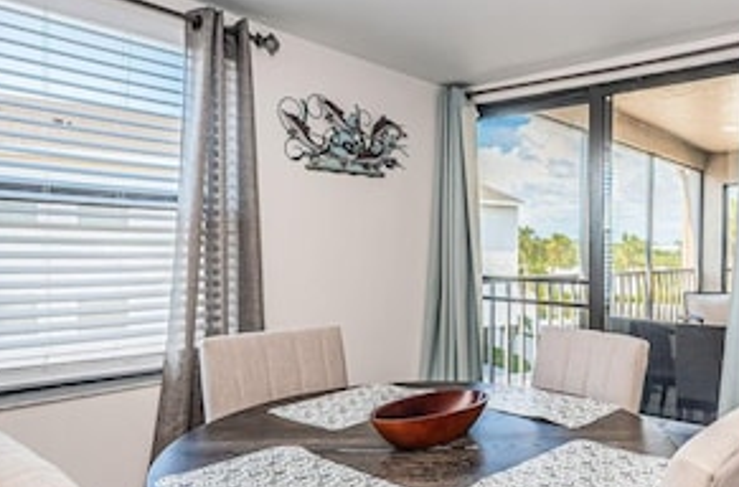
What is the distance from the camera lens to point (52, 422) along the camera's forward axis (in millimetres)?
2427

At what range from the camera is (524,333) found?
143 inches

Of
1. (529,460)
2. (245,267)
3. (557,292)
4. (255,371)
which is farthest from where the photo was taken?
(557,292)

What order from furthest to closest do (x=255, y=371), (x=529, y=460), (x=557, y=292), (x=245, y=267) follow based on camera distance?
(x=557, y=292), (x=245, y=267), (x=255, y=371), (x=529, y=460)

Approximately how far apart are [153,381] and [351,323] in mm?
970

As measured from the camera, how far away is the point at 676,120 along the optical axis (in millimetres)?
3109

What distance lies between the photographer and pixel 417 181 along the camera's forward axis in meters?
3.62

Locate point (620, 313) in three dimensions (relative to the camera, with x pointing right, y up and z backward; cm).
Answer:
(130, -36, -314)

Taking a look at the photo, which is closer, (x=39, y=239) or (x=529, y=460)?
(x=529, y=460)

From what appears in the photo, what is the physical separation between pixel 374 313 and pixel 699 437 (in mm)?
2543

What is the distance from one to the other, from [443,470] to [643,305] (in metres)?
2.16

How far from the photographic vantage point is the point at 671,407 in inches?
115

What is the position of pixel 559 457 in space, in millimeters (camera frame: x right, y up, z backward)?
(453, -512, -1437)

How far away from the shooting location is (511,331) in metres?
3.68

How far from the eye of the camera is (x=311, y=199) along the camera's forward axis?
3.16 m

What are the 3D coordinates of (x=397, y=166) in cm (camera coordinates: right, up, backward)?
(19, 38, -351)

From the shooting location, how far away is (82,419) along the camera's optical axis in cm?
249

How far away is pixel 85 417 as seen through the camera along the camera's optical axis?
2.49 metres

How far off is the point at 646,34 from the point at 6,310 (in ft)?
8.42

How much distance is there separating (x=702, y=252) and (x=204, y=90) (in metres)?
2.43

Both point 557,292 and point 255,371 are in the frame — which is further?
point 557,292

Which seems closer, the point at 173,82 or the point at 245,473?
the point at 245,473

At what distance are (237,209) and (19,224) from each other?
70 centimetres
